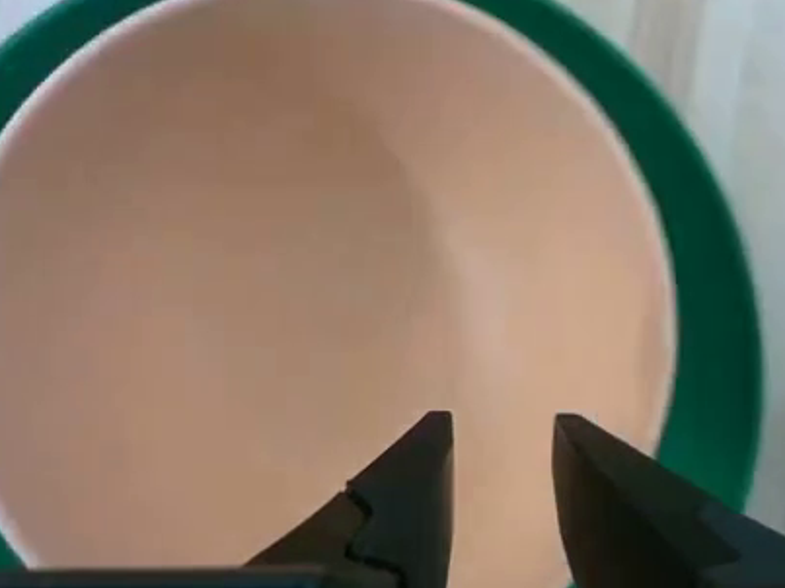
<question>In gripper-forward terms, how far away is the round green plate at (708, 363) from the tips? (in inches)</question>
<answer>about 3.7 inches</answer>
<question>Where is the round green plate at (708, 363) left-right relative to the gripper fingers, and how far? (in inches)</question>
<answer>2.9 inches to the right</answer>
